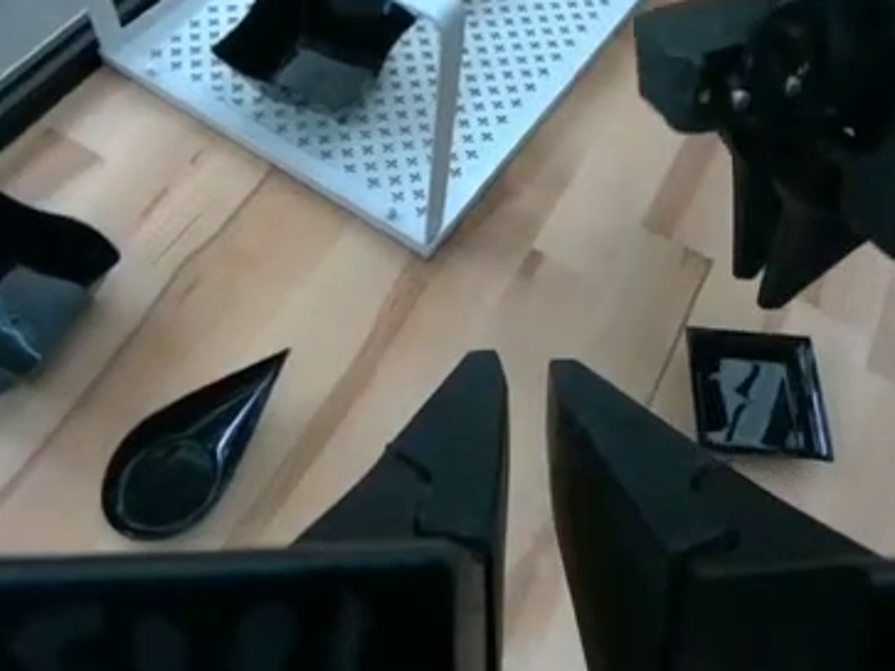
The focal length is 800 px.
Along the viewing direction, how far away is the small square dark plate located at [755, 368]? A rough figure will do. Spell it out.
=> Three hundred eighty-three millimetres.
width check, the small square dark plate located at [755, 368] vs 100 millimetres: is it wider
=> No.
